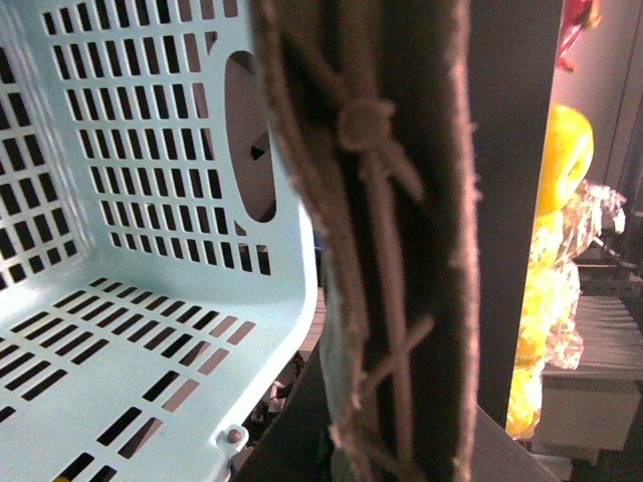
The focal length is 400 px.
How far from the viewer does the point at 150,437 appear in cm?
20.7

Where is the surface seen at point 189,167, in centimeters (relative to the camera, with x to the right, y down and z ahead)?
(-8.8, -5.3, 26.8)

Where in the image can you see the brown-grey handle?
(402, 251)

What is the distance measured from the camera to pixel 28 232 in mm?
289

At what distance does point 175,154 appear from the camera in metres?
0.27

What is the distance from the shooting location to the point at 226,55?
229 mm

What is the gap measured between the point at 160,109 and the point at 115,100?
3.6cm

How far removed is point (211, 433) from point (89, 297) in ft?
0.56

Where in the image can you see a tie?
(363, 125)

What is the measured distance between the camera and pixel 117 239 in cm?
31.5

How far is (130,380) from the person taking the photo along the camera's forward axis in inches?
9.38

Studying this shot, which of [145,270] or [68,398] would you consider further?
[145,270]

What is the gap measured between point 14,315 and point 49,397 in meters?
0.09

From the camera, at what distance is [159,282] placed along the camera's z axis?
1.026 feet

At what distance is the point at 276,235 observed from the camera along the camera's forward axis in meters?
0.26

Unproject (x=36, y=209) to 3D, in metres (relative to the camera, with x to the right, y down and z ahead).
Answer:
(-0.209, -0.027, 0.292)

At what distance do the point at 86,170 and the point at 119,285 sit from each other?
0.303 feet
